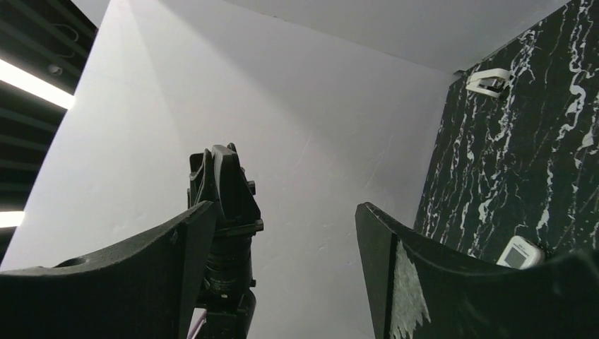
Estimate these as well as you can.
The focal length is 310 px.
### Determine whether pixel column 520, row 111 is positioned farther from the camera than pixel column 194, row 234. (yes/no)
Yes.

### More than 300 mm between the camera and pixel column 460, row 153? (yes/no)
Yes.

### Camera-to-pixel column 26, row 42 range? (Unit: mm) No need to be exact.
1906

